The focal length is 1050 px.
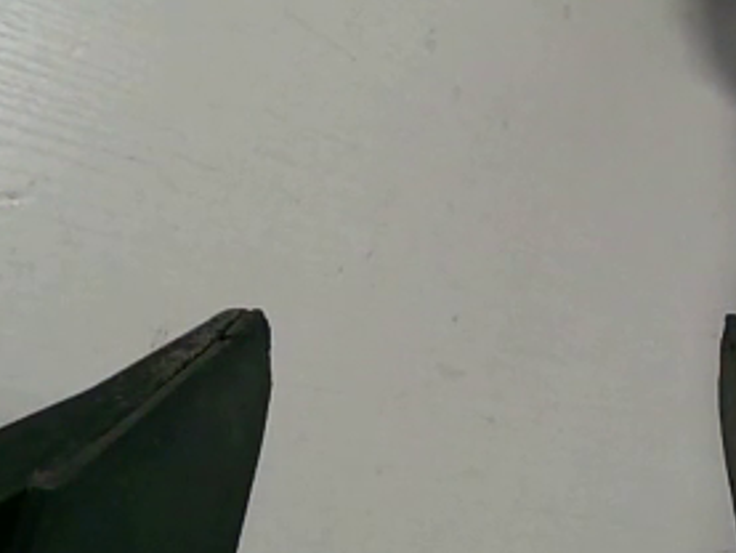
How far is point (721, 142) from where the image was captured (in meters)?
0.431

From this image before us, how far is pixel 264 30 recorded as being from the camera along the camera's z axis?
274mm

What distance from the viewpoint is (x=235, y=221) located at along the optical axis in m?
0.271

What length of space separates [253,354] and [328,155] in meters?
0.149

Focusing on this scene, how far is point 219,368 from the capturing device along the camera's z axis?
0.130m

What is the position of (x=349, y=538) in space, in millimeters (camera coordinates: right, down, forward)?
(-4, 73, 302)

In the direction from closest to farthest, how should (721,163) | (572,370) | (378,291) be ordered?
(378,291) → (572,370) → (721,163)

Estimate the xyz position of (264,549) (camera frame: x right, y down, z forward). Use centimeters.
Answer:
(-2.6, 7.1, 28.3)

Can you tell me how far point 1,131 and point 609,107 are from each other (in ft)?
0.728

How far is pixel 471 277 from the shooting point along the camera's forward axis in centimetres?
33.1

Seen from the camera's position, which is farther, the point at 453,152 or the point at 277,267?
the point at 453,152

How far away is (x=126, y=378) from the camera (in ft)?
0.395

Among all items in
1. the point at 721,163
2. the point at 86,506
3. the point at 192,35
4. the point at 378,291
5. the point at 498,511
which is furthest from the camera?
the point at 721,163

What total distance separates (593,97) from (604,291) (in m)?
0.071

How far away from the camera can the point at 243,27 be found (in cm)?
27.0

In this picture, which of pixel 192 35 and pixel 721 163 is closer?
pixel 192 35

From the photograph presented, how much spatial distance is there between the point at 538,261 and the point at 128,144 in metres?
0.153

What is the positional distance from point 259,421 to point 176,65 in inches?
5.23

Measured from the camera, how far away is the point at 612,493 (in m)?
0.388

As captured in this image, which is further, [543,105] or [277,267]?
[543,105]

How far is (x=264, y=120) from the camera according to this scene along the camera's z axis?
0.276 metres

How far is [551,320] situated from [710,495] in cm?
13.9

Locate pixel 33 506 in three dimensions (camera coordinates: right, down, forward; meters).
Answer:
(-0.026, 0.018, 0.086)
